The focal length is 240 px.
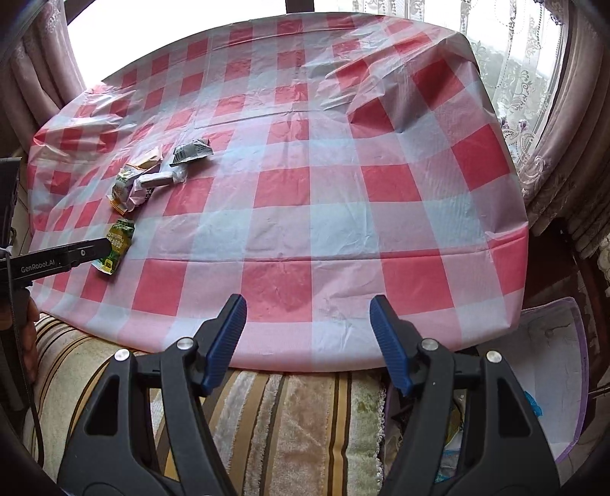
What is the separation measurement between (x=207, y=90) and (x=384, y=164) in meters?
0.383

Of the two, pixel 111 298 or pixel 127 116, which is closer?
pixel 111 298

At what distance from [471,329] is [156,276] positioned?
0.909 ft

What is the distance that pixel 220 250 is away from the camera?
19.8 centimetres

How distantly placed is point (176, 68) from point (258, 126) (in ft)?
1.145

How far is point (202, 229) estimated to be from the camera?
0.698 feet

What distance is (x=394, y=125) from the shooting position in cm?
26.1

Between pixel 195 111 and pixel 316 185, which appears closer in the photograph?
pixel 316 185

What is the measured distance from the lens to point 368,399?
132mm

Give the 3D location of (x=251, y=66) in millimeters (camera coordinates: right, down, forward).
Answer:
(-117, -344, 372)

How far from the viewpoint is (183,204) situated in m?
0.235

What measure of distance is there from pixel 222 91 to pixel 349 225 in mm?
377

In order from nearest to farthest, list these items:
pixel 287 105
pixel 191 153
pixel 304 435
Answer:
pixel 304 435 < pixel 191 153 < pixel 287 105

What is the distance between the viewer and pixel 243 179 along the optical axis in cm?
24.8

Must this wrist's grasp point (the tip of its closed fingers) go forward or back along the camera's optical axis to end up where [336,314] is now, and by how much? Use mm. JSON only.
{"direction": "forward", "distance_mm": 31}

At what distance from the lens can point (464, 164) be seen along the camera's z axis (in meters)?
0.199

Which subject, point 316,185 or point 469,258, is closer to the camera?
point 469,258

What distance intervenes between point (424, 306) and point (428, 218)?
0.088m

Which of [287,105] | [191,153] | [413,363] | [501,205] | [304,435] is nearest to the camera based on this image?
[413,363]

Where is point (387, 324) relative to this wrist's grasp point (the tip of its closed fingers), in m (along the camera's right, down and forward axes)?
(0.032, 0.000, -0.039)

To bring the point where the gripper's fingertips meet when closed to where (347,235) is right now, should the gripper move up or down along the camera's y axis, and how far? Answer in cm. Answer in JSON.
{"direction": "up", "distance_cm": 3.8}

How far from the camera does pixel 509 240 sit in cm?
16.2

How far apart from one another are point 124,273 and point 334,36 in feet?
1.777

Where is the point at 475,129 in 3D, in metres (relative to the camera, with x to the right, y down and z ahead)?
(0.175, -0.112, 0.180)

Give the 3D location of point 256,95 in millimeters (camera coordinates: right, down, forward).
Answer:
(-93, -250, 353)

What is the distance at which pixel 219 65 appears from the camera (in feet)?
1.241

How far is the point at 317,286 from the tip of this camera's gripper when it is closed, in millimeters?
45
